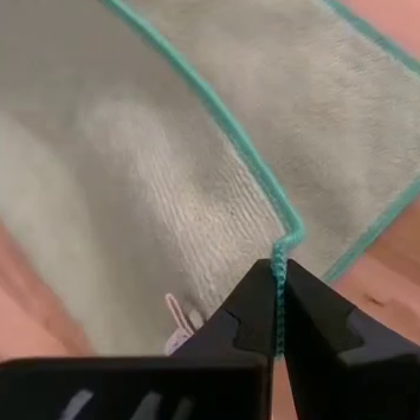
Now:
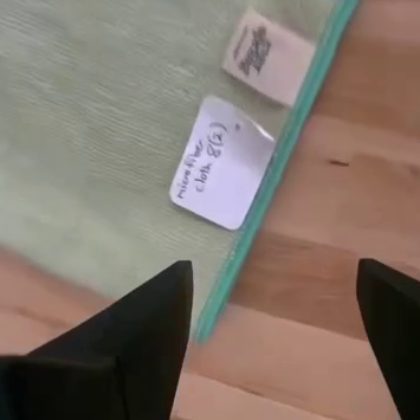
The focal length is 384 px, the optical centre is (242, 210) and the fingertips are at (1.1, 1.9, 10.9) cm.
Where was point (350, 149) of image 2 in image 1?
[390, 294]
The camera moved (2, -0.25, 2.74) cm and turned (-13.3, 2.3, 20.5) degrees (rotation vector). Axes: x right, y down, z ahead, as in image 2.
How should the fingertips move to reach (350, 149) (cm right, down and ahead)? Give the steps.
Same point in image 1: (390, 294)
Lens distortion: small
With the camera's turn undone = (390, 294) rotated by (13.3, -2.3, -20.5) degrees = (376, 152)
Disparity in x = 376 − 350 = 26 px
Pixels from centre = 376 − 242 = 134 px
Depth = (focal length × move right − pixels from centre × move ahead) / disparity = (384 × 2 − 134 × 2.74) / 26 = (768 − 367.16) / 26 = 400.84 / 26 = 15.4 cm
Right of the camera = (x − centre x) × depth / focal length = (350 − 242) × 15.4 / 384 = 4.3 cm
Down from the camera = (y − centre y) × depth / focal length = (149 − 210) × 15.4 / 384 = -2.4 cm
Offset = (right, down, depth) − fingertips = (4.3, -2.4, 15.4) − (1.1, 1.9, 10.9) = (3.2, -4.3, 4.5) cm
Is that point where the fingertips would close? no
